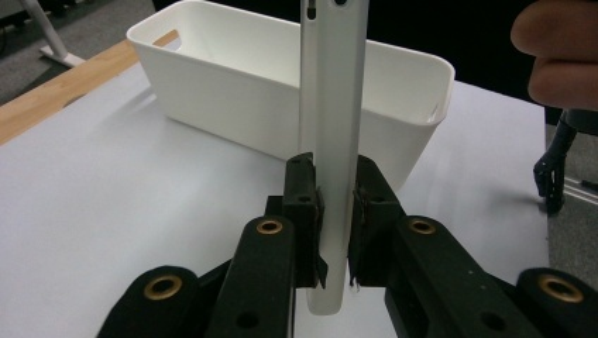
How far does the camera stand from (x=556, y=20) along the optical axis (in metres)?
0.11

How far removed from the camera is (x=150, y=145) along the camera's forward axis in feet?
1.02

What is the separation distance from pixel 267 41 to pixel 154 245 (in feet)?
0.73

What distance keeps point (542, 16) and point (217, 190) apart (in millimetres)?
246

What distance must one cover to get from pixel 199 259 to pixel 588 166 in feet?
4.82

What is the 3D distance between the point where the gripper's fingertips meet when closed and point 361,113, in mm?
118

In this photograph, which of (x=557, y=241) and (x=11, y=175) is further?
(x=557, y=241)

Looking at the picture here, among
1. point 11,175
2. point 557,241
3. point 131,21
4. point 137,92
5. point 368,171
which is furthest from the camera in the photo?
point 131,21

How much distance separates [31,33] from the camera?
1661mm

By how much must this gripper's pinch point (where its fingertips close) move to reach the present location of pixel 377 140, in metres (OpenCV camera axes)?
(0.049, -0.030, 0.116)

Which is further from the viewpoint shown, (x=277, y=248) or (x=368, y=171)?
(x=368, y=171)

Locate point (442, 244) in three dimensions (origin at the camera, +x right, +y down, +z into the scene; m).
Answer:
(0.031, 0.016, 0.066)

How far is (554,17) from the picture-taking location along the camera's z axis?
10.6cm

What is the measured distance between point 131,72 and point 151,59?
155mm

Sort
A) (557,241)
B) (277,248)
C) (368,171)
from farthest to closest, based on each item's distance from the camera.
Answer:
(557,241) > (368,171) > (277,248)

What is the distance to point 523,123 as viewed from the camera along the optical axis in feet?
1.17

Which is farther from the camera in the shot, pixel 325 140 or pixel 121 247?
pixel 121 247

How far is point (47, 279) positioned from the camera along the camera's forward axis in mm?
223

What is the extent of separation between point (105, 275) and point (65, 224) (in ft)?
0.21

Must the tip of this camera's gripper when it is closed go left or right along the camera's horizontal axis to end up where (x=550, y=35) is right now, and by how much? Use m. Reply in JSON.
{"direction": "right", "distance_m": 0.081}

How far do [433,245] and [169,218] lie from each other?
0.783 ft

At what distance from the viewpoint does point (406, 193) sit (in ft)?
0.94

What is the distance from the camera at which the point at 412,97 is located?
28.6 centimetres

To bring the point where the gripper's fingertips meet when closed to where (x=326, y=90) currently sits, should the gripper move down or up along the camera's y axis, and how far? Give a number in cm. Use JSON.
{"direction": "up", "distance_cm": 2.5}

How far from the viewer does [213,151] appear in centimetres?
31.1

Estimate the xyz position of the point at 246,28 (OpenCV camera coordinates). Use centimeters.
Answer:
(-5.5, -14.5, 31.5)

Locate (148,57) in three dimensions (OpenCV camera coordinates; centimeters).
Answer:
(-13.3, -10.0, 26.9)
